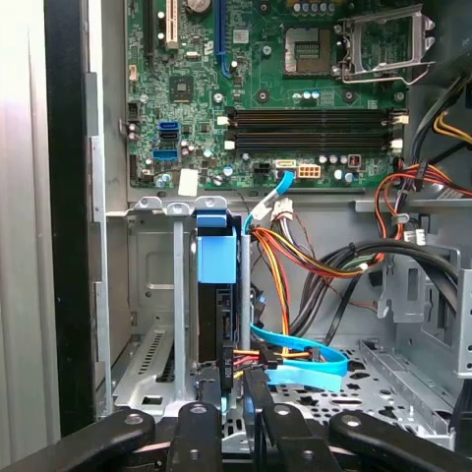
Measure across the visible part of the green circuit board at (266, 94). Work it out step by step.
Physical span ~ 24.6 cm
Opposite edges: (128, 94), (405, 94)
Apparent span = 405 - 128 = 277 px
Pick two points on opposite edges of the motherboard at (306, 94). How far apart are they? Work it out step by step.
Physical span ~ 24.6 cm
Opposite edges: (128, 94), (405, 94)
Apparent span = 405 - 128 = 277 px
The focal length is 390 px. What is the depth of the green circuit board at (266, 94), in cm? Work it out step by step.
Distance = focal length * physical span / apparent span = 390 * 24.6 / 277 = 34.6 cm
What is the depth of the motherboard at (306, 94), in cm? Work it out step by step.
Distance = focal length * physical span / apparent span = 390 * 24.6 / 277 = 34.6 cm
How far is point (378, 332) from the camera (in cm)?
37.5
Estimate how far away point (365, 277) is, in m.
0.374
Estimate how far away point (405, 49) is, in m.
0.331
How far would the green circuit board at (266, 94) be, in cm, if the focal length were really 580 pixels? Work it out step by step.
Distance = focal length * physical span / apparent span = 580 * 24.6 / 277 = 51.5 cm
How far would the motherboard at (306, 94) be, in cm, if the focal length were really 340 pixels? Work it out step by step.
Distance = focal length * physical span / apparent span = 340 * 24.6 / 277 = 30.2 cm
